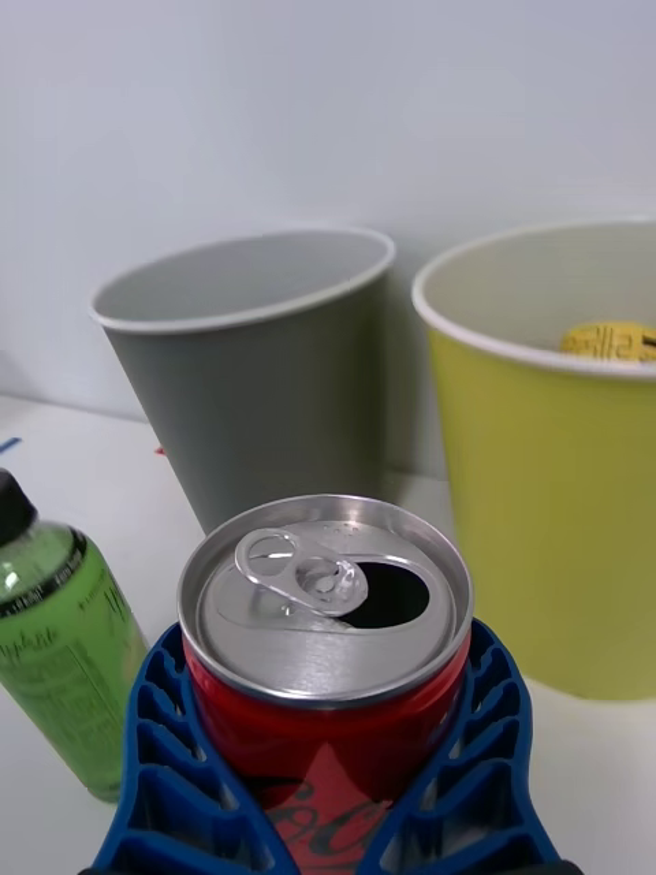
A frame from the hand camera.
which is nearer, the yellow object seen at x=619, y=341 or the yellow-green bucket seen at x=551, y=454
the yellow-green bucket
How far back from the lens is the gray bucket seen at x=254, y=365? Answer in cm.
roughly 29.6 cm
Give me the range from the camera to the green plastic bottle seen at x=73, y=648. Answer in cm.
roughly 23.6 cm
